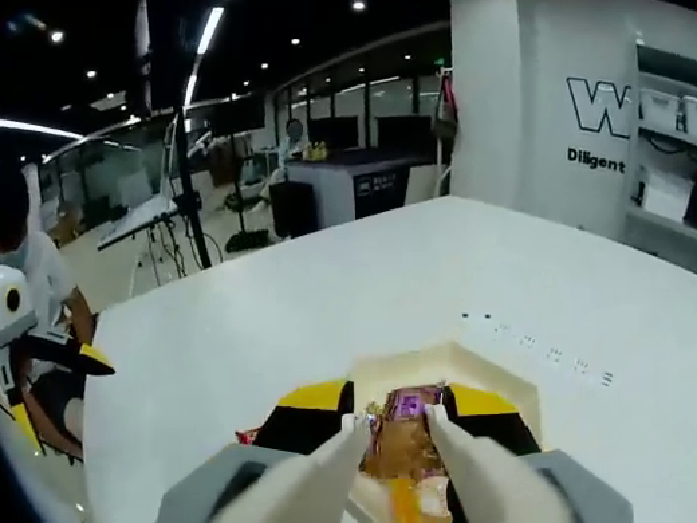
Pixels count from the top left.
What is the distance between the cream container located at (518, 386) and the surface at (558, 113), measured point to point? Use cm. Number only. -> 246.6
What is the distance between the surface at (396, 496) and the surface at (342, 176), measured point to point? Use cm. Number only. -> 219.6
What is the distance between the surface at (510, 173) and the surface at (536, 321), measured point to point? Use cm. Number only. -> 210.9
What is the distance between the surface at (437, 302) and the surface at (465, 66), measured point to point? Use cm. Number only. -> 245.3
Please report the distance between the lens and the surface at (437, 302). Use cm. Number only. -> 42.9
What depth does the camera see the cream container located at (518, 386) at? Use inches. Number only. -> 9.0
